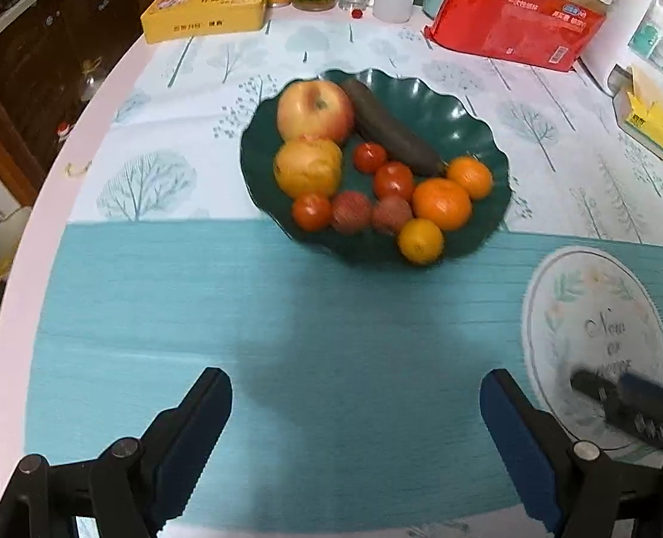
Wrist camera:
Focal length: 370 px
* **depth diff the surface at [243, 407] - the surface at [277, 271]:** -4.7 cm
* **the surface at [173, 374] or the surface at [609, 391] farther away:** The surface at [173, 374]
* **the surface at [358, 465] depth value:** 21.3 cm
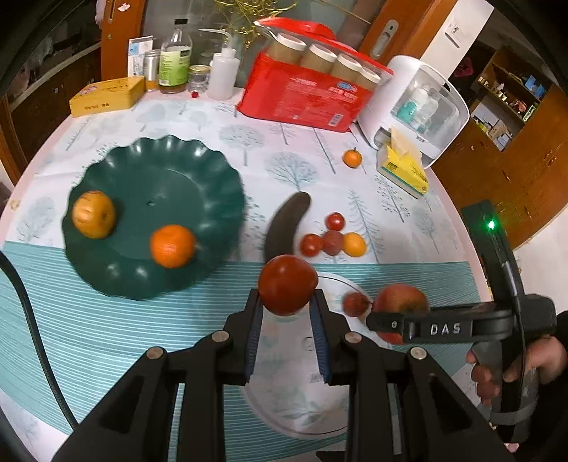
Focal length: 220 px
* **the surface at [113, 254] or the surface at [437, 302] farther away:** The surface at [437, 302]
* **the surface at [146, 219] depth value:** 22.3 cm
